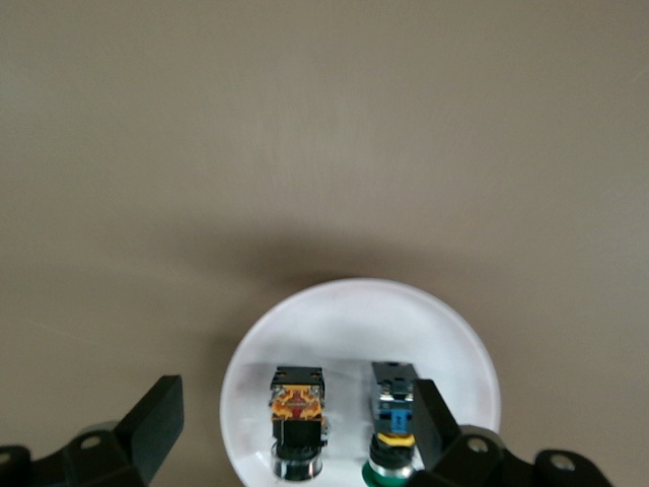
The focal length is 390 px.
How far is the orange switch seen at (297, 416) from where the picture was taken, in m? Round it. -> Around 0.24 m.
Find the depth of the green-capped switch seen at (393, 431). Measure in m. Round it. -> That's 0.24 m.
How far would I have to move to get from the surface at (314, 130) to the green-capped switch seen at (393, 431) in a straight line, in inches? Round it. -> roughly 8 in
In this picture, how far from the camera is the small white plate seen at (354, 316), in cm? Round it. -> Depth: 27 cm.
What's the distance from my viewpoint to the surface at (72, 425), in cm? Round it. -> That's 28 cm.
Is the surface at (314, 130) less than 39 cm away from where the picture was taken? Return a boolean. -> True
